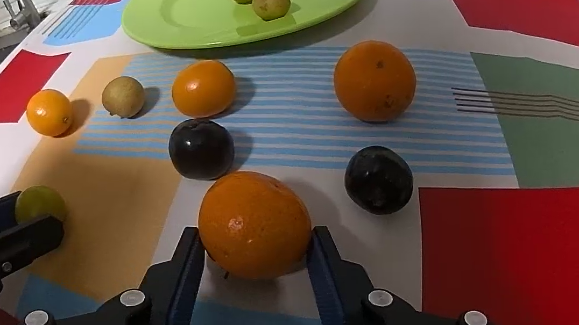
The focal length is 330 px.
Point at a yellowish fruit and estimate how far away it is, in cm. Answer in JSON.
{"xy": [122, 98], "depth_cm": 18.3}
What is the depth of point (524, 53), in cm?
17.8
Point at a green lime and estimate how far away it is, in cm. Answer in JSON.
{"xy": [39, 200], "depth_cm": 14.0}
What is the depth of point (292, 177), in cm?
15.0
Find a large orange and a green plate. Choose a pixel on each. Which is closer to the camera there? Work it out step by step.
Large orange: pixel (254, 224), depth ≈ 9.7 cm
Green plate: pixel (185, 8), depth ≈ 27.4 cm
Comparison: 9.7 < 27.4
Answer: large orange
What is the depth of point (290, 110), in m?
0.177
